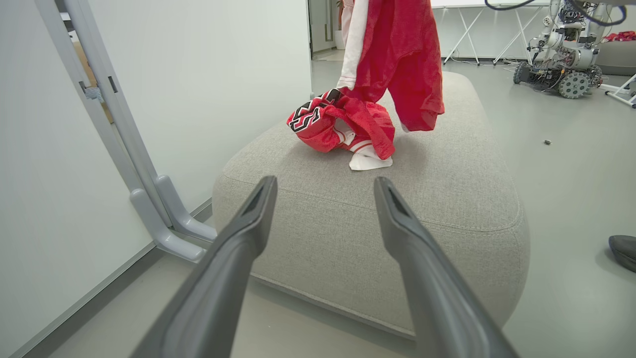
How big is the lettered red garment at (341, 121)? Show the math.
Real size ≈ 17.2 cm
Opposite edges: (290, 115), (394, 129)
Size in pixels = √((394 − 290)² + (129 − 115)²) = 105 px
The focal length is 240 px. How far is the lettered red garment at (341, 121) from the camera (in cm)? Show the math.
Distance from the camera = focal length × real size ÷ size in pixels = 240 × 17.2 ÷ 105 = 39.3 cm
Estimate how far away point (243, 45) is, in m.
0.865
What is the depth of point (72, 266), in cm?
49.0
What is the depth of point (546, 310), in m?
0.522
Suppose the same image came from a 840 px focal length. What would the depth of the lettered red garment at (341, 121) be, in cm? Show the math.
Distance from the camera = focal length × real size ÷ size in pixels = 840 × 17.2 ÷ 105 = 137.6 cm
